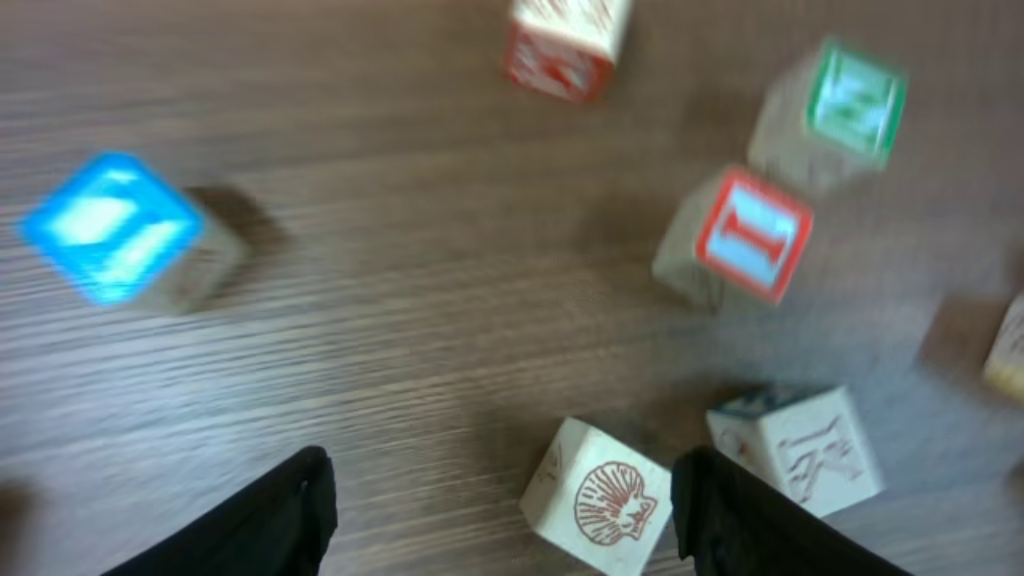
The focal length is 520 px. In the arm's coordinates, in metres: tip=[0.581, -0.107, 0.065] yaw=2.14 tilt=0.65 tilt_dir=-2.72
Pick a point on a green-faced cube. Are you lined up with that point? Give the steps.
Green-faced cube: at (826, 128)
Going straight down, the gripper lands at: (485, 436)
Error right in the image ≈ 0.100 m
Error up in the image ≈ 0.093 m
Image right, in the arm's axes = (cos(yaw), sin(yaw)) = (cos(2.14), sin(2.14)) = (-0.539, 0.842)
Image up, in the arm's axes = (-sin(yaw), cos(yaw)) = (-0.842, -0.539)
Move = error right * image right + error up * image up = 0.100 * (-0.539, 0.842) + 0.093 * (-0.842, -0.539) = (-0.132, 0.034) m
Target = tip + move = (0.581, -0.107) + (-0.132, 0.034) = (0.449, -0.073) m
Distance to move = sqrt((-0.132)^2 + 0.034^2) = 0.136 m
Lined up (within 0.02 m)? 0.136 >= 0.02, so no
